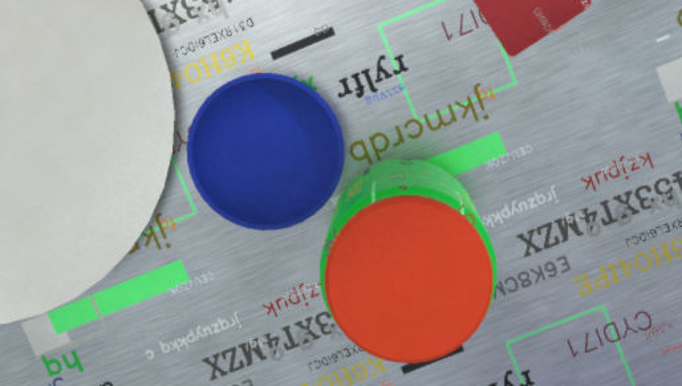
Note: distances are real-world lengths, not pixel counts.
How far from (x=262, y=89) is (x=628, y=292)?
0.782ft

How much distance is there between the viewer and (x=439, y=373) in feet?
2.29

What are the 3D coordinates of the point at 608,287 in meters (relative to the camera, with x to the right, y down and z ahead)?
(0.153, 0.054, 0.688)

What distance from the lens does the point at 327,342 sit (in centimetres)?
69.9

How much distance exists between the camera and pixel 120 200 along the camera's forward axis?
2.233 feet

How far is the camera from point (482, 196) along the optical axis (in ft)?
2.25

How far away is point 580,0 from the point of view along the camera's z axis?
0.67m

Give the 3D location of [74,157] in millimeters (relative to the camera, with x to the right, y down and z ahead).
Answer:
(-151, -20, 686)

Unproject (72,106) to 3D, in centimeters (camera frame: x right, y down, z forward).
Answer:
(-15.2, -4.9, 68.2)

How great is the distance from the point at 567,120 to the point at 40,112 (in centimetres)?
29.7

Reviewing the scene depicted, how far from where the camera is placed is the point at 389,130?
68.1 centimetres

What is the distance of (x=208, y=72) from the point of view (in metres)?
0.68

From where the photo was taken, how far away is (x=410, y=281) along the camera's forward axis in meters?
0.55

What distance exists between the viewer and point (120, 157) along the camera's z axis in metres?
0.68
